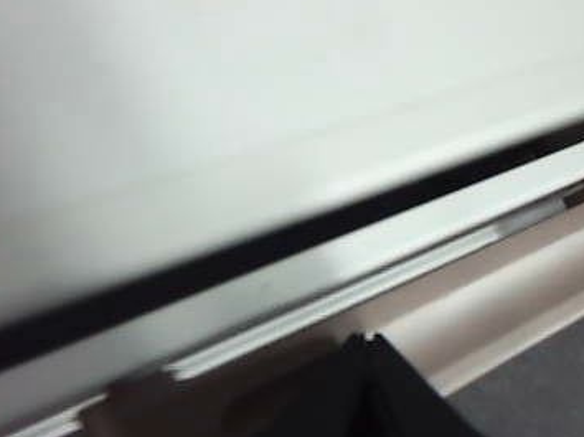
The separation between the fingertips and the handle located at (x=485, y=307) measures 3.5 cm.
